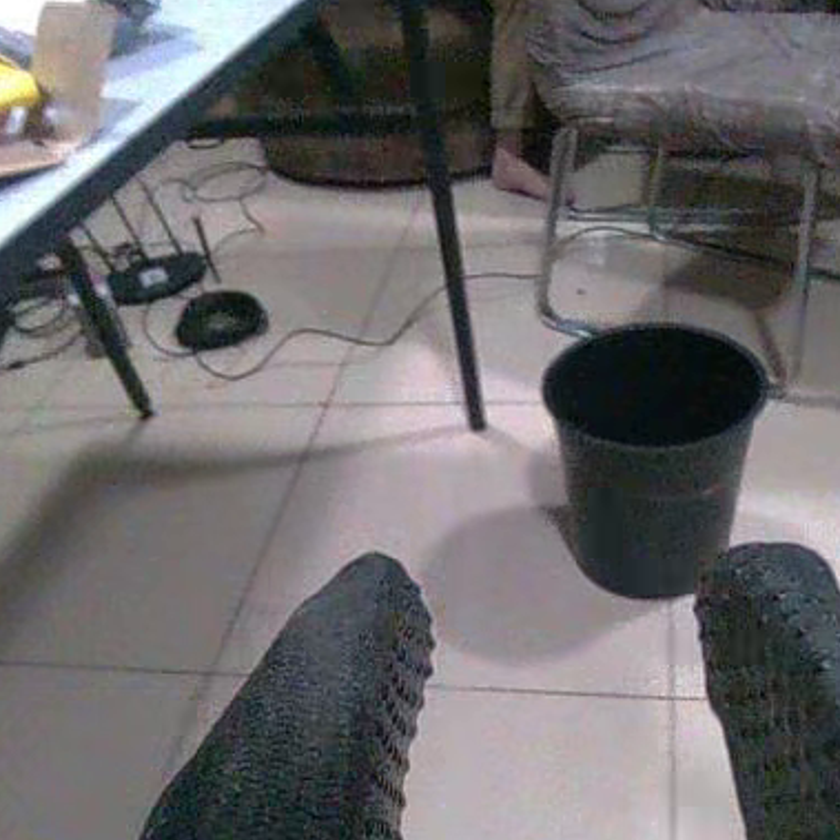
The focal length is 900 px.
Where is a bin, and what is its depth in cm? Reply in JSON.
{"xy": [652, 453], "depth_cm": 86.9}
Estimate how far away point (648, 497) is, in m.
0.918
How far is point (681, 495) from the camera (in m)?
0.915
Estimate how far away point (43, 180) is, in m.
0.436
